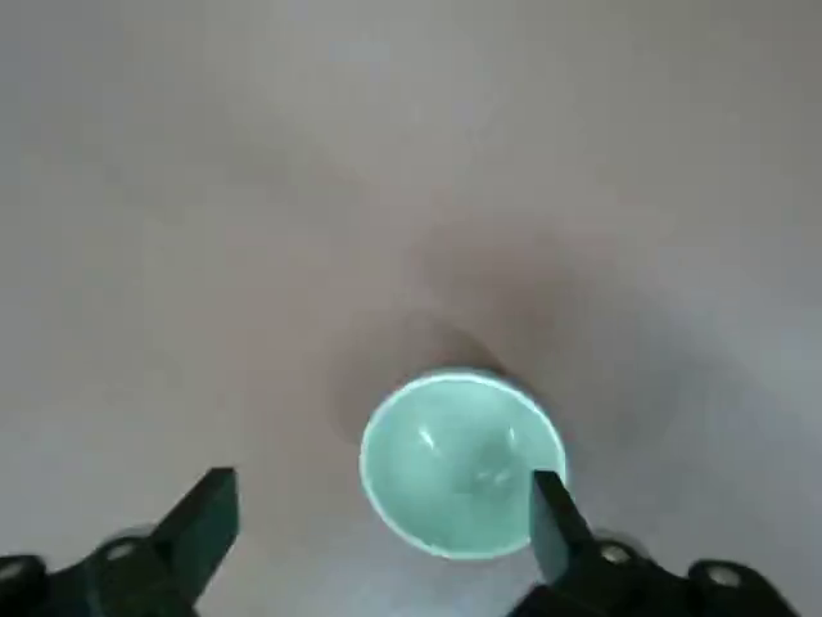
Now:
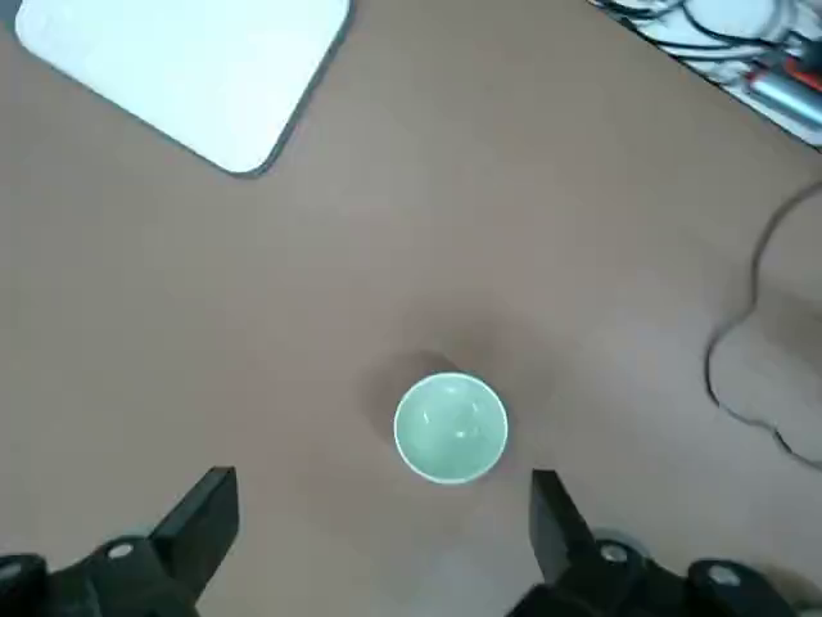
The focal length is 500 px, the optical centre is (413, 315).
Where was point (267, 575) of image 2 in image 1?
hidden
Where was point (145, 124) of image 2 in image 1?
out of view
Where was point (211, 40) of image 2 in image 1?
out of view
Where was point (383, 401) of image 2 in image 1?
[367, 397]
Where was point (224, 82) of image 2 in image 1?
out of view
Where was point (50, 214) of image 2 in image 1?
out of view
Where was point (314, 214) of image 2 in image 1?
[291, 69]
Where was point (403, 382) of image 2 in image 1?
[403, 373]
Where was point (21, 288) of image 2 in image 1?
out of view
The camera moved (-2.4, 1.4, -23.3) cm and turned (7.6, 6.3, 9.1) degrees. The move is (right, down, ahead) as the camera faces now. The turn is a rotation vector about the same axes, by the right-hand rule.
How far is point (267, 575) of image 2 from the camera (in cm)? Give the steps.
Match in image 1: hidden, so can't triangulate
Estimated depth ≈ 60.8 cm
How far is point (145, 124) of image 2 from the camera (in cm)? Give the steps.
Match in image 1: out of view, so can't triangulate
Estimated depth ≈ 55.1 cm
